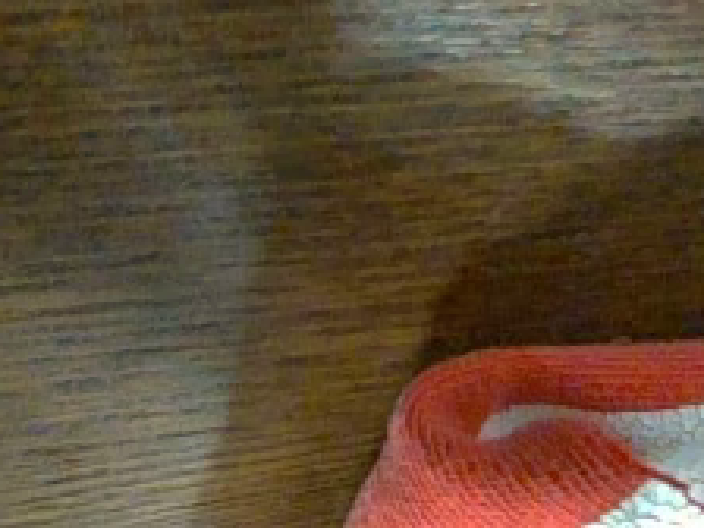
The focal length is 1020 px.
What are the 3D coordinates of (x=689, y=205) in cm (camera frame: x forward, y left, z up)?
(9.2, -2.9, 0.5)

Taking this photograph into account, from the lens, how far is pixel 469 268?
88mm

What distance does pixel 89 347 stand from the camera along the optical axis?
8.1 centimetres

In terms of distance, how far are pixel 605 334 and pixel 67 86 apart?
5.6cm

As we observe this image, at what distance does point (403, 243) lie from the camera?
0.277ft

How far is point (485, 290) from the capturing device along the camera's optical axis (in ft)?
0.30

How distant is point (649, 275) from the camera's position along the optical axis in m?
0.10

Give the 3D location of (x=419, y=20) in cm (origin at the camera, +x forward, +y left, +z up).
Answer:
(7.2, -0.4, 1.7)

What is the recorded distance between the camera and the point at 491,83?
0.255 ft

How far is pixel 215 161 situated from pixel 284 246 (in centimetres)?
1.0

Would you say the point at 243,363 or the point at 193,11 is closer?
the point at 193,11

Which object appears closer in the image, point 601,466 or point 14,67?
point 14,67

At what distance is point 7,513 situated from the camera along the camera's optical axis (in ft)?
0.29

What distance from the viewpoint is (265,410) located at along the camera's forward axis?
91 millimetres

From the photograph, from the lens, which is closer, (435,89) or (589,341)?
(435,89)

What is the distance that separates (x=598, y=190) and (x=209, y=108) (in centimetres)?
3.4

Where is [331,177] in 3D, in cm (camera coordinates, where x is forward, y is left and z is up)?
(7.8, 0.2, 0.7)

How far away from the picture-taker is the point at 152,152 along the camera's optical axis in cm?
7.2

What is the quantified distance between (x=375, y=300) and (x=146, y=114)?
1.06 inches
